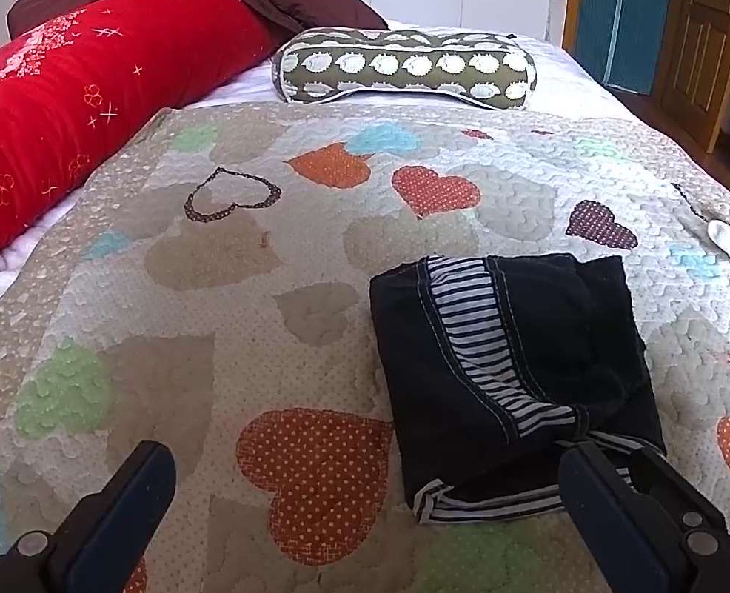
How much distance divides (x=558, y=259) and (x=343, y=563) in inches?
8.54

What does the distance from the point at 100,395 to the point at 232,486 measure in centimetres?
11.9

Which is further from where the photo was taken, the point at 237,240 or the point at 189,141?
the point at 189,141

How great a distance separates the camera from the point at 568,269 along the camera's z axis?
258 mm

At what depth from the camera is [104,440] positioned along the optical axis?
0.778ft

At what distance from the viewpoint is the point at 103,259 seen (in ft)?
1.191

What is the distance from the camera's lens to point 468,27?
5.902ft

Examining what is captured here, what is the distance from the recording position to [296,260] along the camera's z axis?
361 mm

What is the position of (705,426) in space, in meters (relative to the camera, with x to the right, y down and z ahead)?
(0.224, 0.083, 0.227)

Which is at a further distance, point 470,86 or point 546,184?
point 470,86

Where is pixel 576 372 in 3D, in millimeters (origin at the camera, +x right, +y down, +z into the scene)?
(116, 41, 228)

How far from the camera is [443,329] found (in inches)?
9.99

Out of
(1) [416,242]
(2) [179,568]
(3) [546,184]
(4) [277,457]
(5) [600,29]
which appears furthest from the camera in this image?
(5) [600,29]

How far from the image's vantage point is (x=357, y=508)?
211mm

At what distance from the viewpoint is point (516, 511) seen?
201 mm

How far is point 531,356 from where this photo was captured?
23.8 cm

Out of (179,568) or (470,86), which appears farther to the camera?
(470,86)

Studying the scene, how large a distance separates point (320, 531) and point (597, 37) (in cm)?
335.9

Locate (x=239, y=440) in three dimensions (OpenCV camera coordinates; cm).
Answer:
(-7.1, 8.2, 24.2)

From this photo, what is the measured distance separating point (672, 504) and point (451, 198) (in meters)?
0.354

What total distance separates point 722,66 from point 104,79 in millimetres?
2753

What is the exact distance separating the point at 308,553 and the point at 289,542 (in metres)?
0.011

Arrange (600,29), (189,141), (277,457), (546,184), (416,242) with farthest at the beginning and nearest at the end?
(600,29)
(189,141)
(546,184)
(416,242)
(277,457)
